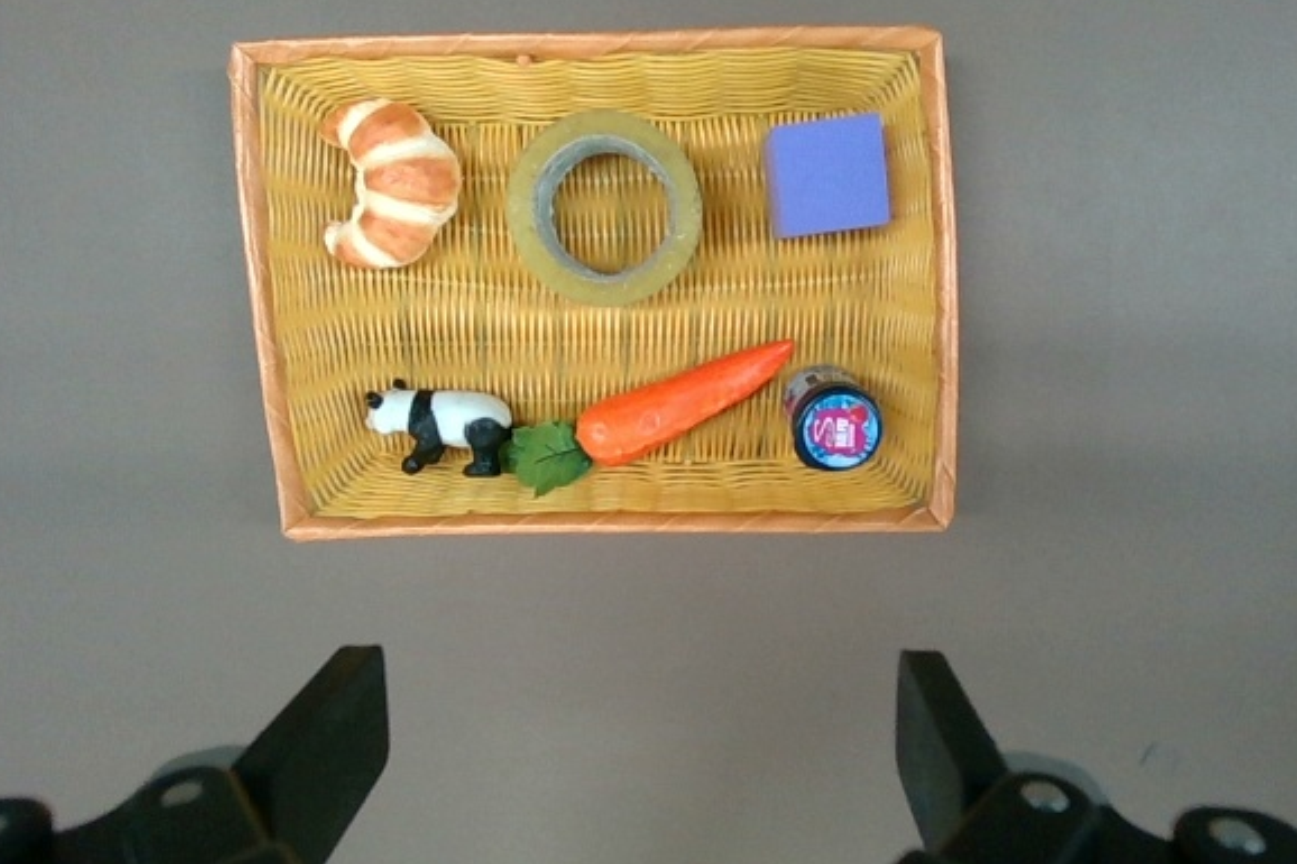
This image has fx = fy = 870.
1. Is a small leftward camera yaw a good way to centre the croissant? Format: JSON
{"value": "yes"}
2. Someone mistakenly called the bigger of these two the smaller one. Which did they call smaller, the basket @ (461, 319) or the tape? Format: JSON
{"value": "the basket"}
